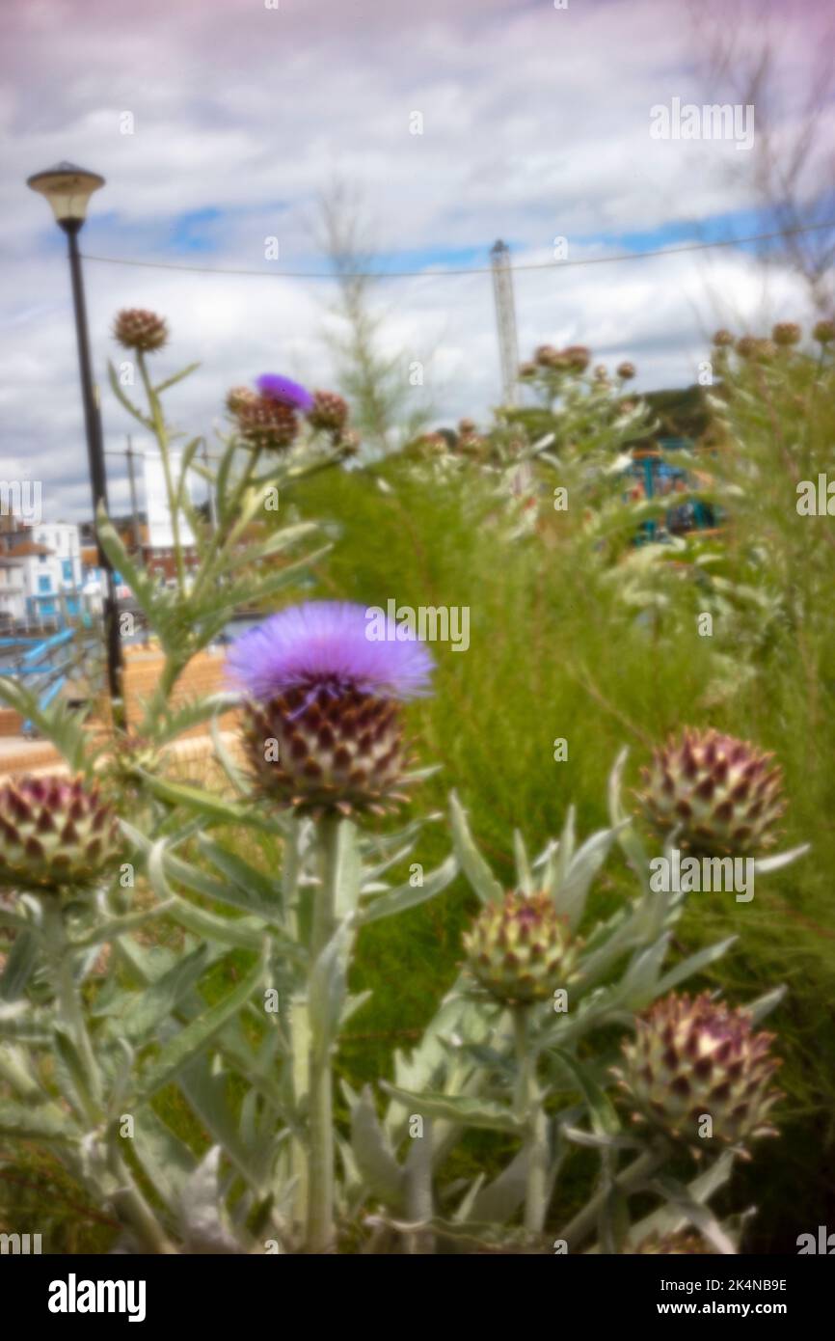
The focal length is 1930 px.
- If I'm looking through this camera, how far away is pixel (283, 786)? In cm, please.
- 105.6 cm
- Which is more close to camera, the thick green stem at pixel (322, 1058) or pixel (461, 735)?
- the thick green stem at pixel (322, 1058)
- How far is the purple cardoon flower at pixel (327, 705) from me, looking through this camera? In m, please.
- 1.064 m
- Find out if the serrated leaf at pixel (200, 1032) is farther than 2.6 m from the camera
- no
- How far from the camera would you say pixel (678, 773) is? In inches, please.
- 44.0 in
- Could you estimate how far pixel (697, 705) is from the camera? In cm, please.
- 143.3 cm
